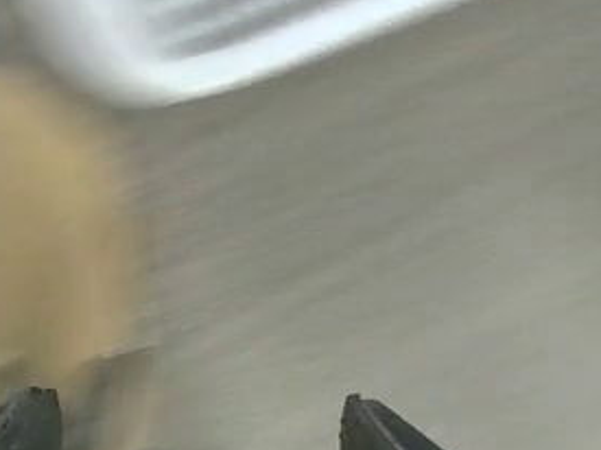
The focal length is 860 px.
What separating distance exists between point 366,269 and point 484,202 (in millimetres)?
62

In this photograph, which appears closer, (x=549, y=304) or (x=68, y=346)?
(x=68, y=346)

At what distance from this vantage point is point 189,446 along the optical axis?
358mm

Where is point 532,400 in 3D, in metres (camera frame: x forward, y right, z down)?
(0.378, 0.100, 0.077)

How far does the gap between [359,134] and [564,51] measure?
104 mm

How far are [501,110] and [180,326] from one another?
0.575 feet

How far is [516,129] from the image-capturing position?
40.4 centimetres

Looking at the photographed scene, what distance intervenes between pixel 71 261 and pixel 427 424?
0.548 feet

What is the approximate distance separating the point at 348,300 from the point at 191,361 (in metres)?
0.074

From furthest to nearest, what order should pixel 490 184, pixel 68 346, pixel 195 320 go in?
pixel 490 184 → pixel 195 320 → pixel 68 346

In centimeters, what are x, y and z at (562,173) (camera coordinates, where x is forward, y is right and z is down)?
(40.2, 11.7, -2.2)

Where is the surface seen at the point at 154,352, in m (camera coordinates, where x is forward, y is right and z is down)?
(0.365, -0.064, 0.055)

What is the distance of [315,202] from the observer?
0.387 metres

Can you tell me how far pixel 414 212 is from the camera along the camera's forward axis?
1.281 ft

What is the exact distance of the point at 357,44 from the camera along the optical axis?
0.404 metres

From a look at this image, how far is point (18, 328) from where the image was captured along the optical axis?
12.06 inches

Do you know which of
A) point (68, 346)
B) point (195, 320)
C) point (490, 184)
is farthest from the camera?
point (490, 184)

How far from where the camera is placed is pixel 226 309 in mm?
372

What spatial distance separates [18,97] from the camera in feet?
1.038

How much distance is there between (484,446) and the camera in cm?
37.2

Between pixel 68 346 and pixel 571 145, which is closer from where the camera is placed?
pixel 68 346

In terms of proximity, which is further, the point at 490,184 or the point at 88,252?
the point at 490,184

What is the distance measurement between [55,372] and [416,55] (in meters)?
0.215
